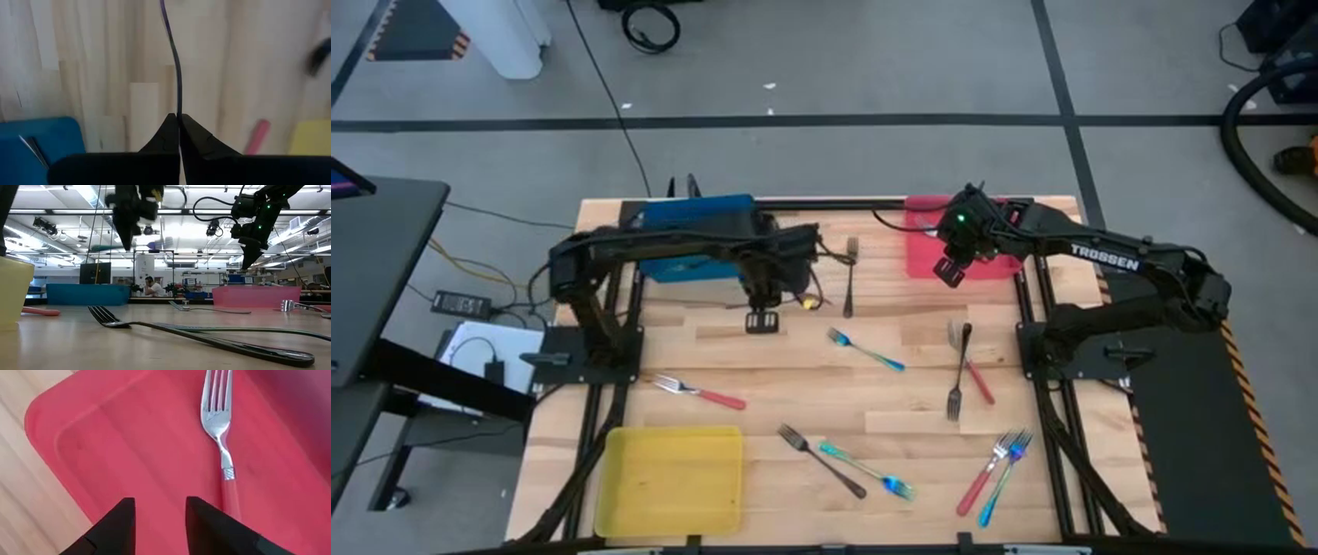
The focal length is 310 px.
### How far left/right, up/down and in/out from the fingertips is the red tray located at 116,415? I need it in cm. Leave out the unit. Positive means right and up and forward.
-2.4, 0.0, 13.9

